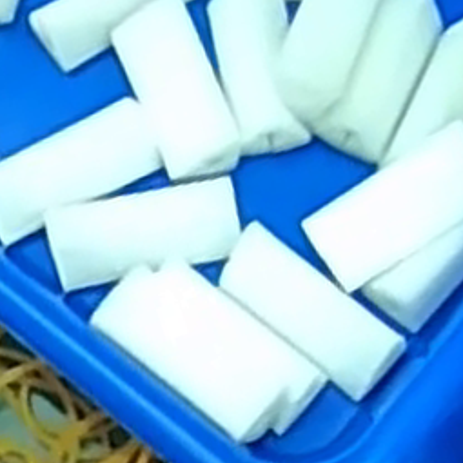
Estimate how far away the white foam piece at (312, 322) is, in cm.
31.0
